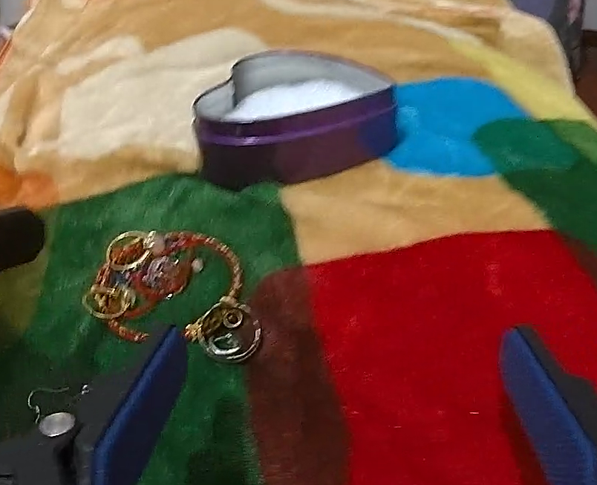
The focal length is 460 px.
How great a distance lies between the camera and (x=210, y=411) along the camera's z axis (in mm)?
140

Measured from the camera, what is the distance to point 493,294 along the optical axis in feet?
0.50

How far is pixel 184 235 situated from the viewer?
0.648ft

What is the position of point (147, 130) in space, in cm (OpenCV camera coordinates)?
(-9.4, -6.8, 26.7)

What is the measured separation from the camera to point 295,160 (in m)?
0.20

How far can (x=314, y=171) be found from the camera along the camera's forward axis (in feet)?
0.69

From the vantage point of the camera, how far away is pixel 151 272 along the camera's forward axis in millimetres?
181

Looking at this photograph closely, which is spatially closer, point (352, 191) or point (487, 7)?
point (352, 191)

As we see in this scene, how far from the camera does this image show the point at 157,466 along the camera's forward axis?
0.414 ft

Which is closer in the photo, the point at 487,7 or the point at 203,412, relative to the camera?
the point at 203,412

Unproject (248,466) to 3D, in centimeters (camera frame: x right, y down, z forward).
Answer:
(-1.6, 6.8, 12.7)

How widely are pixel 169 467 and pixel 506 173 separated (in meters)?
0.19

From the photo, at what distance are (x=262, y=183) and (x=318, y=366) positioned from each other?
3.71 inches

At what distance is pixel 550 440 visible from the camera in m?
0.07

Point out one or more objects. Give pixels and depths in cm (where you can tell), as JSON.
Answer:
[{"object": "gold ring", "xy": [230, 339]}, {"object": "open purple heart-shaped tin", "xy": [294, 134], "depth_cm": 19.8}, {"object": "thin earring hook", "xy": [31, 396], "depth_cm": 14.2}]

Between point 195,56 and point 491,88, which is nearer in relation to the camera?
point 491,88

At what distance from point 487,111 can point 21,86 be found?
0.37m

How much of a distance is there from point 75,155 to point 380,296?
0.645 feet
